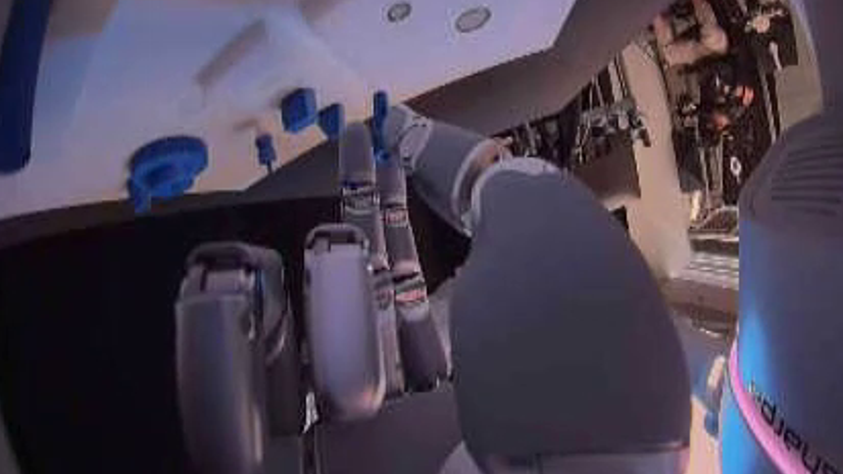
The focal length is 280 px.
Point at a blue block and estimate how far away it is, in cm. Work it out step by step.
Position in the image: (299, 107)
Opposite edges: (296, 91), (301, 129)
Span in the image = √((301 - 296)² + (129 - 91)²) = 38 px
Physical span ≈ 2.1 cm
Depth = focal length · physical span / span in the image = 280 · 2.1 / 38 = 15.5 cm
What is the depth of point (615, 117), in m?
1.329
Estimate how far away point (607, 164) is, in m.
1.411
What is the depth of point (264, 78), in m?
0.124
